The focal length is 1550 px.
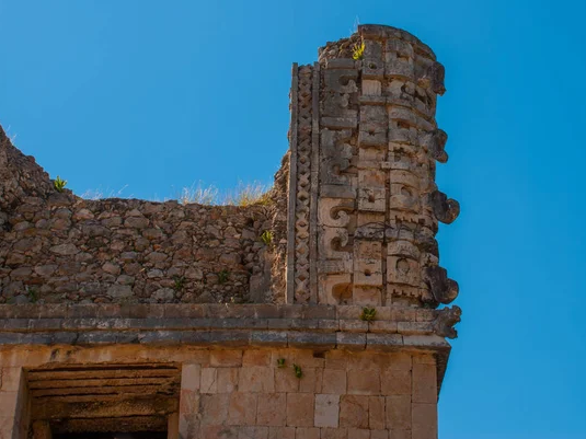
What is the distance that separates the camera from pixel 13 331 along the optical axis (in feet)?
50.2

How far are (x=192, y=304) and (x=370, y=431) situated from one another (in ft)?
7.17

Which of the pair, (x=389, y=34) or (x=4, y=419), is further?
(x=389, y=34)

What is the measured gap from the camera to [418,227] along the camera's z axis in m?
17.0

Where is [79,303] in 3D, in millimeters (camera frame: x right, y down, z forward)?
(-2315, 914, 16750)

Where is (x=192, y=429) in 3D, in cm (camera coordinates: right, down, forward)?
(-98, 204, 1498)

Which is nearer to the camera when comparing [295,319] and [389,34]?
[295,319]

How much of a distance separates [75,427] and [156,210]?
9.45 ft

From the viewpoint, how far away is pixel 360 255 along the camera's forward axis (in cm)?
1660

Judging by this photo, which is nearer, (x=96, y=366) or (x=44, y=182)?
(x=96, y=366)

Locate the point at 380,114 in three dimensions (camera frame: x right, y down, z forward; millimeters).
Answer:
(996, -1196, 17601)

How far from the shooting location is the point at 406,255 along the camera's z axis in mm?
16634

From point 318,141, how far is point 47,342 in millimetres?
4038

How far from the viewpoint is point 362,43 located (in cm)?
1822

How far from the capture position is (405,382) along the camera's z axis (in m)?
15.3

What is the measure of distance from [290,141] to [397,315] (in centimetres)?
286

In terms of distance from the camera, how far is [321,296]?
16315 millimetres

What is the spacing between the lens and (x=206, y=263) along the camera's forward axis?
17447 mm

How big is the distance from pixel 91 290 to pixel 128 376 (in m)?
1.80

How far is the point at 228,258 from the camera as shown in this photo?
689 inches

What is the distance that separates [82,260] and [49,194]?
1.21 metres
